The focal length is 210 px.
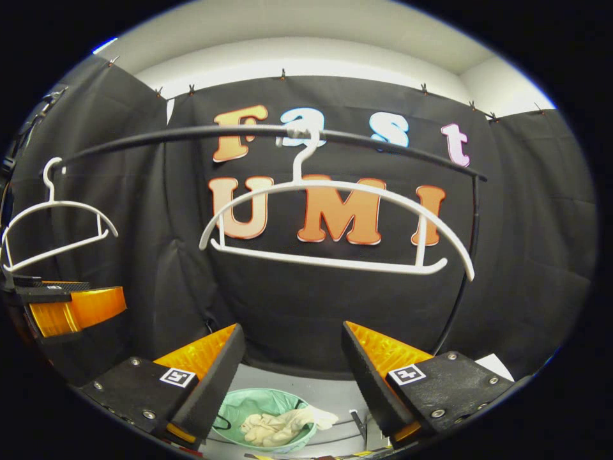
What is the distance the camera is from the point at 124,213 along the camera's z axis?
2.185 ft

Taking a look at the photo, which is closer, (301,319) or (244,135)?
(244,135)

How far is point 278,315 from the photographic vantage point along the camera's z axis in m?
0.946

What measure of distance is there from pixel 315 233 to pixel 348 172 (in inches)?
13.28

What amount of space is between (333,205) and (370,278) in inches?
16.10

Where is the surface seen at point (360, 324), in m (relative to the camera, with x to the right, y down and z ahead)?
(0.278, 0.529, 0.895)

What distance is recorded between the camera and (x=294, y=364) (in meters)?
0.970

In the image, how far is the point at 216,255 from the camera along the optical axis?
962 mm

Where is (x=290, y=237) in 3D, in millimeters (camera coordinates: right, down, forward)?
(-72, 40, 904)

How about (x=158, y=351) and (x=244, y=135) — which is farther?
(x=158, y=351)

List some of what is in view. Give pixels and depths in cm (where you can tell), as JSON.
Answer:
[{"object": "hamper", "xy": [250, 402]}, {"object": "black rail", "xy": [199, 135], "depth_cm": 21.4}]

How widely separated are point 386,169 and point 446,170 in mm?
331

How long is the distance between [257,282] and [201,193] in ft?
1.916

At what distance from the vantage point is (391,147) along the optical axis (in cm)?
27.4

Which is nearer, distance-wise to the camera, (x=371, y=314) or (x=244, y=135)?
(x=244, y=135)

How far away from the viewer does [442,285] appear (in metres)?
0.832

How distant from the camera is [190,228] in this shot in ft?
2.981

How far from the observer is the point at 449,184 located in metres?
0.786
